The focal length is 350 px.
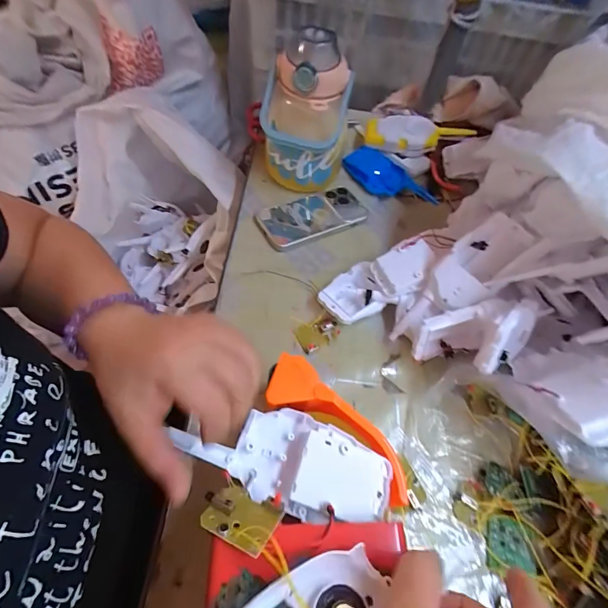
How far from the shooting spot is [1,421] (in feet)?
0.615

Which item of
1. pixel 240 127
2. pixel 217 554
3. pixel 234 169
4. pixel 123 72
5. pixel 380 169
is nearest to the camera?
pixel 217 554

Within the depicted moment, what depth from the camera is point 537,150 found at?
0.303 m

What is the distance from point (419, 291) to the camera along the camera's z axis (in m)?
0.377

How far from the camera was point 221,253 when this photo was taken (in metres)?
0.492

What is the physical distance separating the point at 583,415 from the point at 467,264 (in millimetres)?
167

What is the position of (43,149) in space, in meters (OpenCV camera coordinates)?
(-0.473, -0.280, 0.627)

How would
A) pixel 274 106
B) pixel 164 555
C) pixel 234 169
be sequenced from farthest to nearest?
pixel 234 169, pixel 274 106, pixel 164 555

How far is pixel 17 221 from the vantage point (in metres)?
0.308

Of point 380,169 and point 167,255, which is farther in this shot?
point 167,255

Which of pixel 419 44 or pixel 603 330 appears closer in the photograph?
pixel 603 330

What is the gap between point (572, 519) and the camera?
28.3 centimetres

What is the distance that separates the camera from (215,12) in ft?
3.433

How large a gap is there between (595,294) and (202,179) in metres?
0.511

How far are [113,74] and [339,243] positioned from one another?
58.6 cm

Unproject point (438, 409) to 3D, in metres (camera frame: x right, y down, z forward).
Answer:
(0.135, 0.106, 0.345)

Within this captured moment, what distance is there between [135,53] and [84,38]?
0.083 metres

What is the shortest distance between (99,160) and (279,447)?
632mm

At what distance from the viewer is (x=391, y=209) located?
503 mm

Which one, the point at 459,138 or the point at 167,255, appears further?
the point at 167,255

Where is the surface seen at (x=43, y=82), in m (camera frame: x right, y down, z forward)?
(-0.494, -0.420, 0.654)

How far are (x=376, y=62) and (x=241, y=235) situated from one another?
0.554m

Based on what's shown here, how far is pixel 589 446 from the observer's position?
0.814 feet
